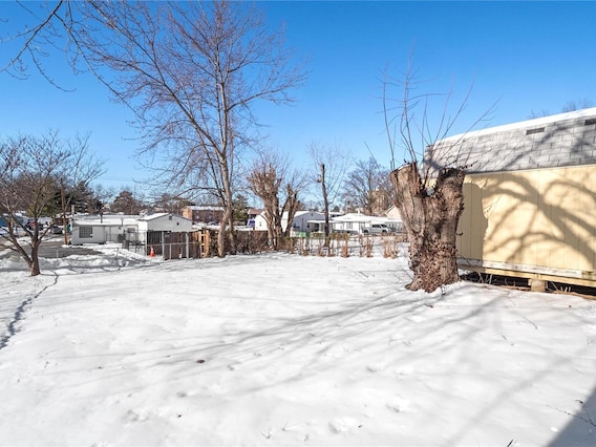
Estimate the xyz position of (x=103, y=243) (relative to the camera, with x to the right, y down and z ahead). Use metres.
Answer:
(-17.21, 1.82, 32.73)

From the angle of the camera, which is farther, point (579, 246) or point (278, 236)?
point (278, 236)

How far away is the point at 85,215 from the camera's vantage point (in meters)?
37.9

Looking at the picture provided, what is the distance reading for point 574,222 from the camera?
5.76m

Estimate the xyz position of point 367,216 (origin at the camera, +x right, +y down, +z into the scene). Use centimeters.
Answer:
(832, -80, 4270)

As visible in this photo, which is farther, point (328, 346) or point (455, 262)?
point (455, 262)

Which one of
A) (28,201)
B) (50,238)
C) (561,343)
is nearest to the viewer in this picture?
(561,343)

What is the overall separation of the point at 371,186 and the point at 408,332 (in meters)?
51.7

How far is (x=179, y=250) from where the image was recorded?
17572mm

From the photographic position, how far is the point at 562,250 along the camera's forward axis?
5.93m

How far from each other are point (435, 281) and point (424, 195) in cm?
156

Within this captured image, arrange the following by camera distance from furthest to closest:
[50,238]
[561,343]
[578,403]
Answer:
[50,238] → [561,343] → [578,403]

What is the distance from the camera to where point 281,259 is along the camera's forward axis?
1417 cm

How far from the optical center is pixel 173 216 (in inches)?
1212

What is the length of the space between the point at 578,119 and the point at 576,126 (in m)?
0.14

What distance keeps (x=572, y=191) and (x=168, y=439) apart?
659cm

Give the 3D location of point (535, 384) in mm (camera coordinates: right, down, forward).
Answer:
(1964, 1330, 2920)

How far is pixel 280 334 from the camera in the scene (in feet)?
15.1

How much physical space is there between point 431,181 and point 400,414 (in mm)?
6001

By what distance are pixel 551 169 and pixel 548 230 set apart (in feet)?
3.41

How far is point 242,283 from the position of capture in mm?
8402

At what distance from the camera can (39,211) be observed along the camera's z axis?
12.7 metres

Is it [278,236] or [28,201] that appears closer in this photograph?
[28,201]
